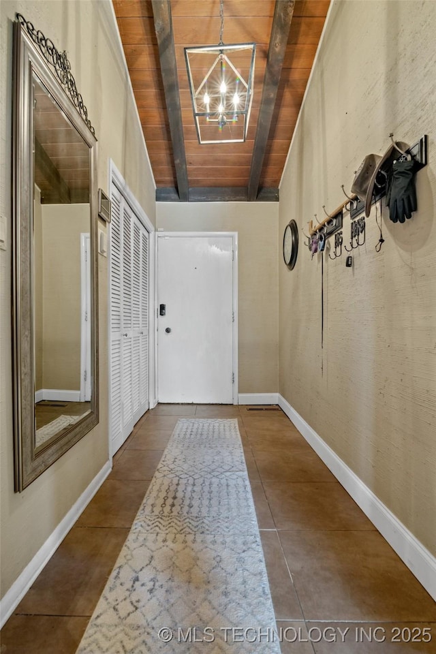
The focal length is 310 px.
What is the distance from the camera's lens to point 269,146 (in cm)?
316

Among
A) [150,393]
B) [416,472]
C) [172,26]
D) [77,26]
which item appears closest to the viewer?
[416,472]

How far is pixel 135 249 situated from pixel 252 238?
1444mm

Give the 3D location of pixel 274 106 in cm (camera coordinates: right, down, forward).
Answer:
(48, -189, 266)

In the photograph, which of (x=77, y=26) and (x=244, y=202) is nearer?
(x=77, y=26)

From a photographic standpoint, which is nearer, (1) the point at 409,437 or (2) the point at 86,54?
(1) the point at 409,437

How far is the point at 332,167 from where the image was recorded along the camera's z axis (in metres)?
2.07

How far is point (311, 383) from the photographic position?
2506mm

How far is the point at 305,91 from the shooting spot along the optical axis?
265 centimetres

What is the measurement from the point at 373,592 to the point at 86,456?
56.1 inches

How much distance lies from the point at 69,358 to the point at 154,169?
2.68 metres

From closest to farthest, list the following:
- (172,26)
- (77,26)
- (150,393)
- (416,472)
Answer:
(416,472) → (77,26) → (172,26) → (150,393)

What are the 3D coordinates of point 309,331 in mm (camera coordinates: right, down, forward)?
(760, 37, 2570)

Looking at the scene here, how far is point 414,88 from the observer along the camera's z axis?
4.05 ft

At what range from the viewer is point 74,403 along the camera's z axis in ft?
5.11

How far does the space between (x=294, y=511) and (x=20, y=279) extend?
1642 mm

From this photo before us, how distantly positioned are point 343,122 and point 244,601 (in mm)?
2459

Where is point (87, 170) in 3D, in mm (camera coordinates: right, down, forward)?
(-713, -855, 1693)

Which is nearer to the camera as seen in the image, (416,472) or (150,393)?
(416,472)

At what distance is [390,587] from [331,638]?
13.1 inches

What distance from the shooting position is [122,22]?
86.2 inches

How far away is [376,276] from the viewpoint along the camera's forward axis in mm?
1534

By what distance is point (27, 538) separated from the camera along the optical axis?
1146 mm
